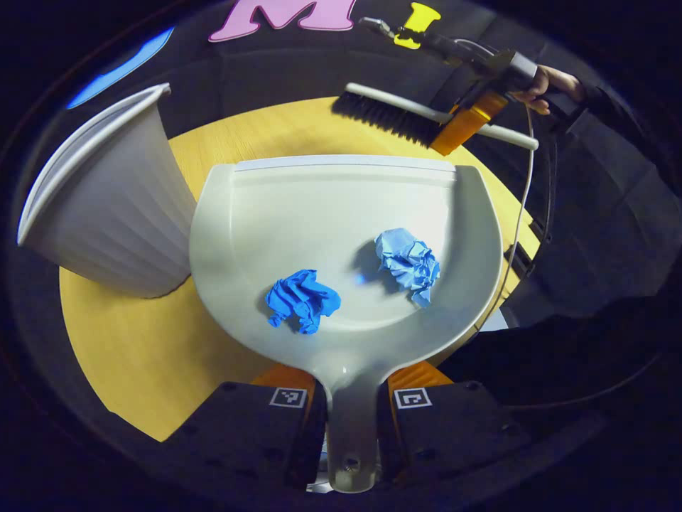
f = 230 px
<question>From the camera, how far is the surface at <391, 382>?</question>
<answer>84 mm.</answer>
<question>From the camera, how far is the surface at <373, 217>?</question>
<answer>139 mm.</answer>
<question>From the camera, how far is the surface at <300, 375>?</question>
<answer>95 mm.</answer>
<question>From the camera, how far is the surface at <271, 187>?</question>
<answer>140 mm.</answer>
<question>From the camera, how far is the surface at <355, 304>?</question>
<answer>132 mm.</answer>
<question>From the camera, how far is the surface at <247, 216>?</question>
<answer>139 mm.</answer>
